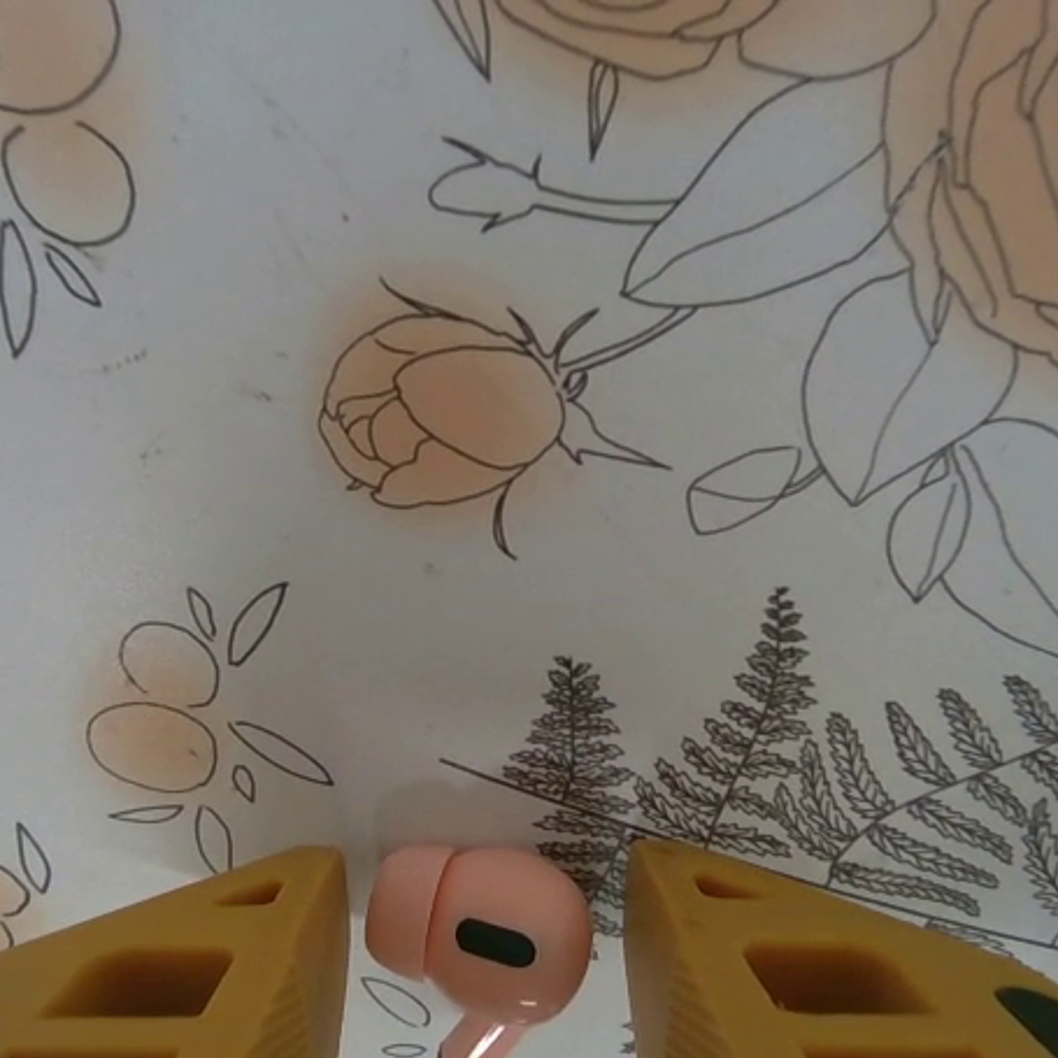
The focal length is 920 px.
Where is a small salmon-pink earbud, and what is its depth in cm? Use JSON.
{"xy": [491, 924], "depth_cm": 8.4}
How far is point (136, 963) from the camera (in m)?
0.07
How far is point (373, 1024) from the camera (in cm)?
10.5
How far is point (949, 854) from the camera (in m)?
0.09
